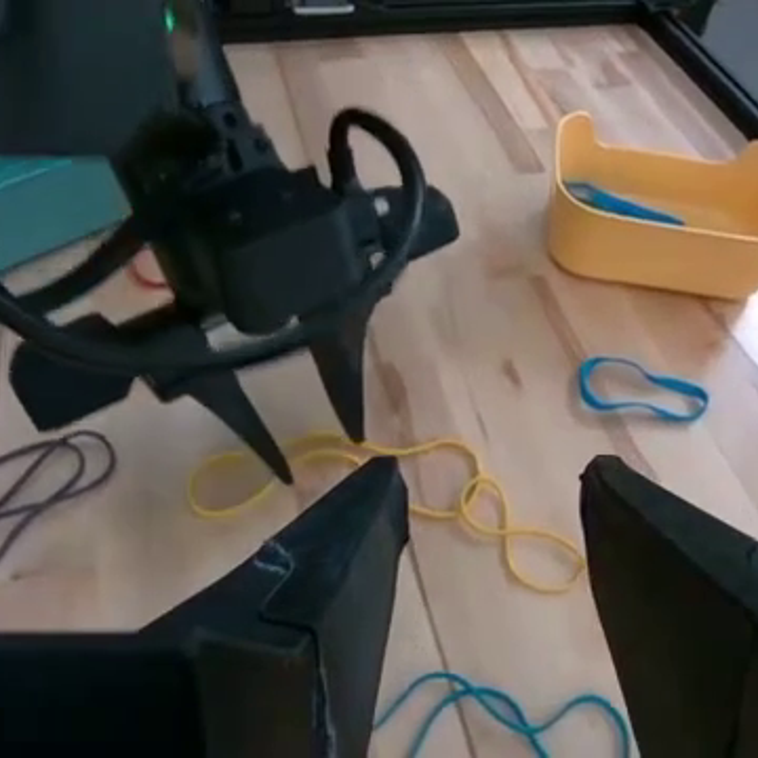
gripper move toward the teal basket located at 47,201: left: 223 millimetres, up: 13 millimetres, forward: 281 millimetres
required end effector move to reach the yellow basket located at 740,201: right: 192 millimetres, up: 2 millimetres, forward: 377 millimetres
